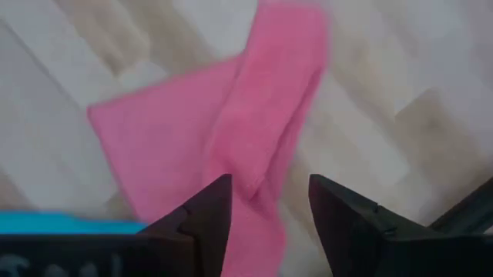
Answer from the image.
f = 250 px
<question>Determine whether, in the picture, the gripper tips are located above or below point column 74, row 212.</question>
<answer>The gripper tips appear above point column 74, row 212 in the picture.</answer>
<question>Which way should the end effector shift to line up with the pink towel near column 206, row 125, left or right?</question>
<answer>Left, that's it.</answer>
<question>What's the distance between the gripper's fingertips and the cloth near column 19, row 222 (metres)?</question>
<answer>My estimate: 0.251 m.</answer>
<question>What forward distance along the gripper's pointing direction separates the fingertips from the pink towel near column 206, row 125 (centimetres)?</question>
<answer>The pink towel near column 206, row 125: 11.5 cm.</answer>
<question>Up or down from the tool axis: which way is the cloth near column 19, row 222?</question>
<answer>Shift down.</answer>
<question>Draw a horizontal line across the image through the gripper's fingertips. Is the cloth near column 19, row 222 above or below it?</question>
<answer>In the image, the cloth near column 19, row 222 is below the gripper's fingertips.</answer>
